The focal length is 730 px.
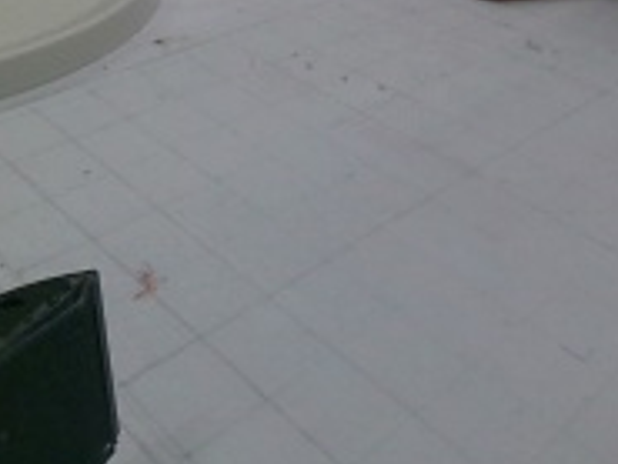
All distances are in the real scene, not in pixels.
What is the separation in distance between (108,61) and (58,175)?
2.83 inches

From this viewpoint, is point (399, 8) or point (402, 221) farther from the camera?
point (399, 8)

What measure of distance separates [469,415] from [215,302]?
6.6cm

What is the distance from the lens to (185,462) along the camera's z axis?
142mm

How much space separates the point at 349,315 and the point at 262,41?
0.15 meters

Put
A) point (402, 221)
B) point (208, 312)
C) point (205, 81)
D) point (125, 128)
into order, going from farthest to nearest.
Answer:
point (205, 81), point (125, 128), point (402, 221), point (208, 312)

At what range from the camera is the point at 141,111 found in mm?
247

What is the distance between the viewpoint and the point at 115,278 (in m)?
0.18

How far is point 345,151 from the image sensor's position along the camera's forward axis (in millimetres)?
228

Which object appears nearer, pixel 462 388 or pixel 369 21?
pixel 462 388

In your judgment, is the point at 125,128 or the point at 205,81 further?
the point at 205,81

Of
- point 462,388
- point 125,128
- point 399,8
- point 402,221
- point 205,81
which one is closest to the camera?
point 462,388

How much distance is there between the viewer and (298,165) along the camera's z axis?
222 mm

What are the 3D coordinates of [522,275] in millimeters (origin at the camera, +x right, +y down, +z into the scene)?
(55, 11, 183)

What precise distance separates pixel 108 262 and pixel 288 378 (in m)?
0.06

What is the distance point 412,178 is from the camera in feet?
0.71

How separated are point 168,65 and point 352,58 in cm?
6.8

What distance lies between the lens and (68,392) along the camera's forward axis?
0.08 m

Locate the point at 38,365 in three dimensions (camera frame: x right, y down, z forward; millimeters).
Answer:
(-27, 14, 77)

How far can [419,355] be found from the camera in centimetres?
16.2

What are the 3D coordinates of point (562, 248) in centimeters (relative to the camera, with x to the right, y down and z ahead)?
(6.9, 0.4, 19.1)

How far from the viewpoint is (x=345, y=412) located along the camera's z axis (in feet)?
0.49

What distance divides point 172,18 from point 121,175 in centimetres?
11.2
